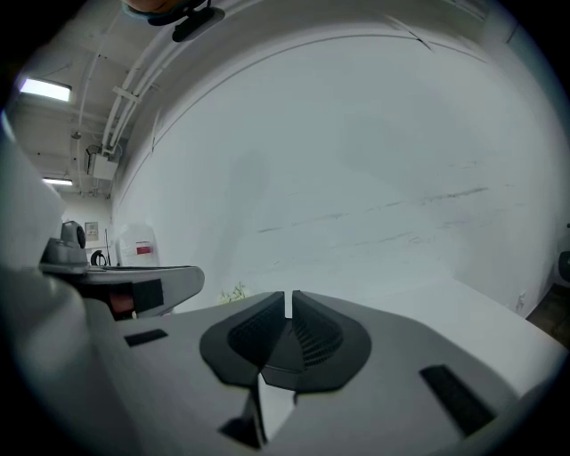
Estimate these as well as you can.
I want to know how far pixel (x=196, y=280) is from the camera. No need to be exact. Estimated at 4 inches.
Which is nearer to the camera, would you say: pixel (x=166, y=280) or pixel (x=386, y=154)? Looks like pixel (x=166, y=280).
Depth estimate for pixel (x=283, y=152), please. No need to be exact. 18 inches from the camera.
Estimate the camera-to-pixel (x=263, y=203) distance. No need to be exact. About 20 inches from the camera.
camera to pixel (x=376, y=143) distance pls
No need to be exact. It's roughly 14 inches from the lens.
